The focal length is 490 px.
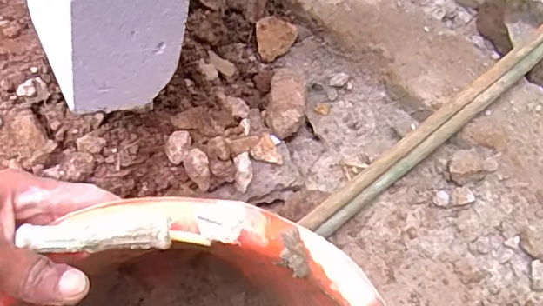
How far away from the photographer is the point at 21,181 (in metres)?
0.261

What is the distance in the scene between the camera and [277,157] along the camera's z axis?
59.5cm

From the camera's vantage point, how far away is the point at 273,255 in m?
0.289

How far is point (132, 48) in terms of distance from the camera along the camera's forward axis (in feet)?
1.409

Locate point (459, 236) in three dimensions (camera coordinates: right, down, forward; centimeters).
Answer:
(22.2, 9.9, 57.4)

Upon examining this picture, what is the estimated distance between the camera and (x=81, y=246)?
25.5cm

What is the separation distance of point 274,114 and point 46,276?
0.410 m

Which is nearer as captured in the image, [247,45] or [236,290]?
[236,290]

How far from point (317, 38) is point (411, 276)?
358mm

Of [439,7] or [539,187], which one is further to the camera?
[439,7]

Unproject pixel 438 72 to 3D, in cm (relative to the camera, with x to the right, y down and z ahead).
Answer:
(23.0, -11.1, 67.3)

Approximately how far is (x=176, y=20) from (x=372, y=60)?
343 millimetres

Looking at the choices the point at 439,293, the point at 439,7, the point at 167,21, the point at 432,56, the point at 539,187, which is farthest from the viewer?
the point at 439,7

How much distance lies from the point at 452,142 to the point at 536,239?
0.491 ft

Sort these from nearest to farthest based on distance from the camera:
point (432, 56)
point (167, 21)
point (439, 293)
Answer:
point (167, 21), point (439, 293), point (432, 56)

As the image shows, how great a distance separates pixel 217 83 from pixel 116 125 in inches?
6.13

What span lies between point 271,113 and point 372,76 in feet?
0.536

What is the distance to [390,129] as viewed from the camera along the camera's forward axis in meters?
0.654

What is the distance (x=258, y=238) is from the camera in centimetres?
28.6

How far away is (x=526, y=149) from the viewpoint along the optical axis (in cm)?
61.9

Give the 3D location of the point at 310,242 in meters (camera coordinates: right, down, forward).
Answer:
(0.024, 0.055, 0.299)

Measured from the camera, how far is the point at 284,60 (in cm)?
70.6

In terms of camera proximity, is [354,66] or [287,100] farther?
[354,66]
